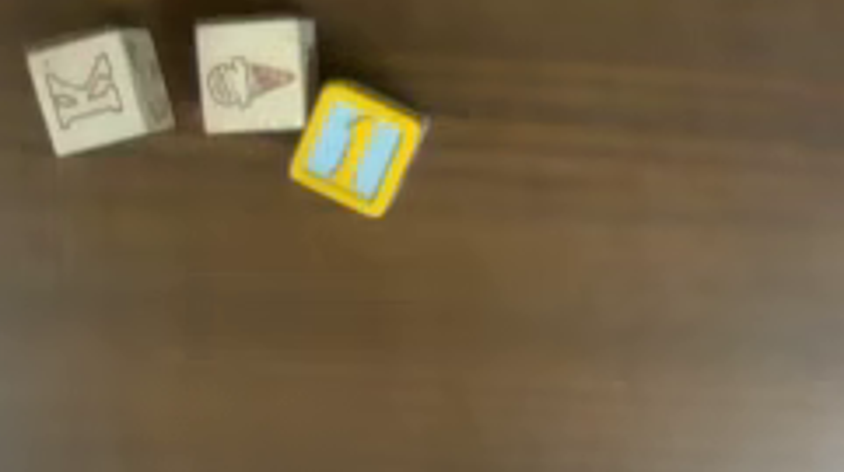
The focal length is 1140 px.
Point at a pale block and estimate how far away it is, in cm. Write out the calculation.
Pixel: (96, 75)
Endpoints: (39, 104), (161, 72)
Size in pixels = √((161 - 39)² + (104 - 72)²) = 126 px
Physical size ≈ 3.7 cm
Distance = focal length × physical size / size in pixels = 1140 × 3.7 / 126 = 33.5 cm
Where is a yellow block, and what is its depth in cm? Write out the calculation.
Pixel: (362, 141)
Endpoints: (334, 196), (380, 98)
Size in pixels = √((380 - 334)² + (196 - 98)²) = 108 px
Physical size ≈ 3.1 cm
Distance = focal length × physical size / size in pixels = 1140 × 3.1 / 108 = 32.7 cm
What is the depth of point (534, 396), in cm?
36.7
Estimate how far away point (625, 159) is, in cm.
34.5
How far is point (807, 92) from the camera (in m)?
0.333
